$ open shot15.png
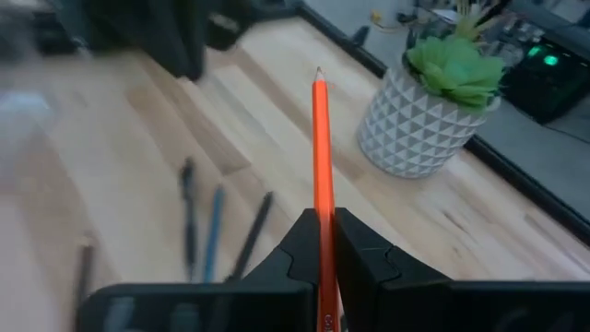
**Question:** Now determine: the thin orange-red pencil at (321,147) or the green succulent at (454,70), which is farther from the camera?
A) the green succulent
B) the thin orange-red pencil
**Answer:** A) the green succulent

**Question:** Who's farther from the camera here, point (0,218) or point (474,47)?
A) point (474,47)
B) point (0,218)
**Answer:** A) point (474,47)

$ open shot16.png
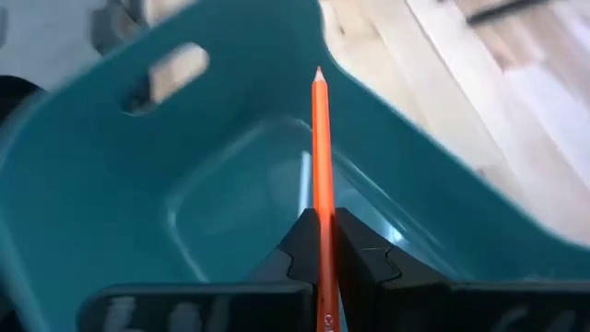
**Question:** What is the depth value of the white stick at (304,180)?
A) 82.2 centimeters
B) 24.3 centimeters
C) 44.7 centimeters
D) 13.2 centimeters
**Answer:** B) 24.3 centimeters

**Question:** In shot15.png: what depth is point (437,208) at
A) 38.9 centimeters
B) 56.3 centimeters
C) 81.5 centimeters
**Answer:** A) 38.9 centimeters

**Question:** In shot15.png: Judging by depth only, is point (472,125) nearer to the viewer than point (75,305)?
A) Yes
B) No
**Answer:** B) No

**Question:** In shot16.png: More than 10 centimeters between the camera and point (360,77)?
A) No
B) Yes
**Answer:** B) Yes

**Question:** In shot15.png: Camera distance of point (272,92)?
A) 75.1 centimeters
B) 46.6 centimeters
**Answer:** B) 46.6 centimeters

